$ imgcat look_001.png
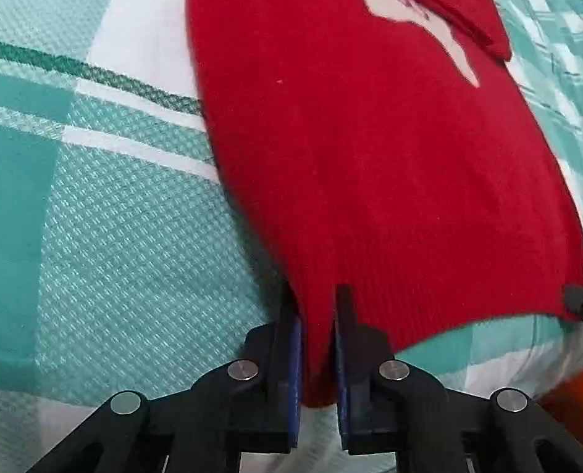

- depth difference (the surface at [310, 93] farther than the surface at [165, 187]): 3.7 cm
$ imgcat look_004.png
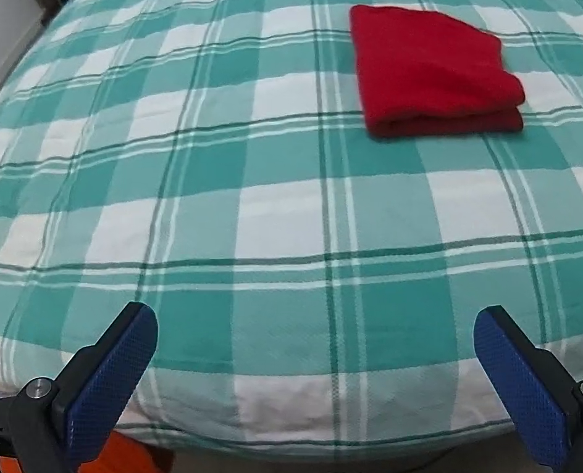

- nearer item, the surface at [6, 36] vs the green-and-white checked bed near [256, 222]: the green-and-white checked bed near [256, 222]
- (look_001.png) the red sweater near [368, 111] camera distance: 15.5 cm
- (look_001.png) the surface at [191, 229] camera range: 10.5 cm
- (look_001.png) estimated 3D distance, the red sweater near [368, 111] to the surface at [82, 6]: 12.4 cm
